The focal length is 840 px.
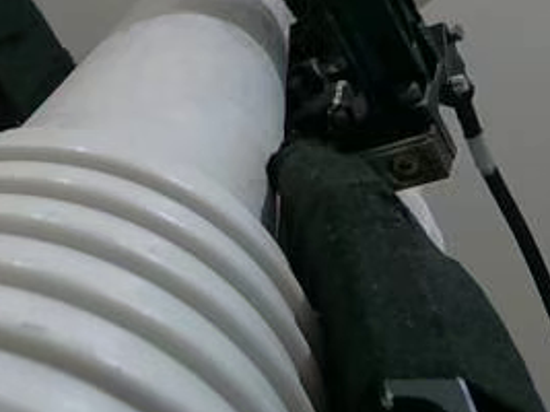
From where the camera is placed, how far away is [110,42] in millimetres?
122

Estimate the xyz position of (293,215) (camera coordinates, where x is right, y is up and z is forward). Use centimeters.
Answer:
(0.2, -0.1, 8.4)

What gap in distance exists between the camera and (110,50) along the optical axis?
4.55 inches

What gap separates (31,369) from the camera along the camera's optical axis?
4.8 centimetres

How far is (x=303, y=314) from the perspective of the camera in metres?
0.069

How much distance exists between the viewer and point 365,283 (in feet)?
0.224

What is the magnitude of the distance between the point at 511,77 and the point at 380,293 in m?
0.622

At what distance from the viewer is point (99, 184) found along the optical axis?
61 millimetres

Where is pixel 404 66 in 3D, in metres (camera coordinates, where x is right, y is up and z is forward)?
(0.025, 0.027, 0.163)

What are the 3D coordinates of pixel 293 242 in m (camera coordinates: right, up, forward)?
(0.002, -0.003, 0.081)

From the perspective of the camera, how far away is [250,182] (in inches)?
3.52

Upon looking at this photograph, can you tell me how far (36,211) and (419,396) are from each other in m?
0.029

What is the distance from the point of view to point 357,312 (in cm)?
6.6

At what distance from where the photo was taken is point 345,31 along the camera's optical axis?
161 mm
